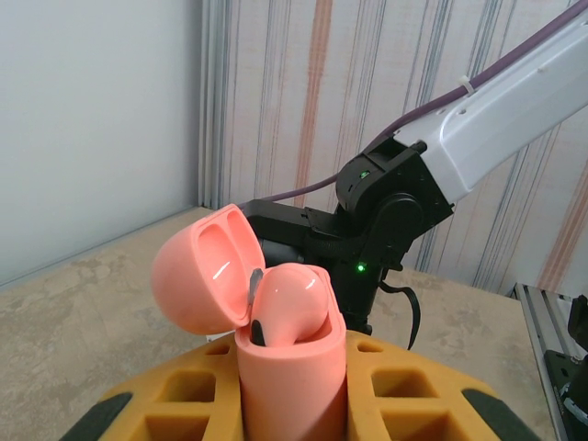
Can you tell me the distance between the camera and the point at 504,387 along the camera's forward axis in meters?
0.438

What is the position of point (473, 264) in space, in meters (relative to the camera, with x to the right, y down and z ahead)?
(0.370, 0.093, 0.718)

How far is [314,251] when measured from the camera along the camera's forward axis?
0.271 meters

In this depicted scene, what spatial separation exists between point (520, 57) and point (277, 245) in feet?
0.734

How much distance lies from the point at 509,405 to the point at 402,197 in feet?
1.118

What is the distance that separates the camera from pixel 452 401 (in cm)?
6.1

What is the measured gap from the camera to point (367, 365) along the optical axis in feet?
0.237

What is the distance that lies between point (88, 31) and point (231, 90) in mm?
308

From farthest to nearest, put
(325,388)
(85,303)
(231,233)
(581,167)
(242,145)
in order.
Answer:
1. (242,145)
2. (581,167)
3. (85,303)
4. (231,233)
5. (325,388)

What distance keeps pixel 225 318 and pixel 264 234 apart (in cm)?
19.7

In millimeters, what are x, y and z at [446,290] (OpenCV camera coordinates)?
(282, 131, 641)

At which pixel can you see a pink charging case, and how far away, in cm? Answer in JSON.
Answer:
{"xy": [292, 378], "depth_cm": 6.2}

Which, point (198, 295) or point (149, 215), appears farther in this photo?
point (149, 215)

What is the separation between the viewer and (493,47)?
0.608 metres

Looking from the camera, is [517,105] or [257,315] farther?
[517,105]

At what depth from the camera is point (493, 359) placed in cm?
48.2

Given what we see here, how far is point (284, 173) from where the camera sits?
0.842 metres

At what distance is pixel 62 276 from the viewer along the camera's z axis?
0.554 meters
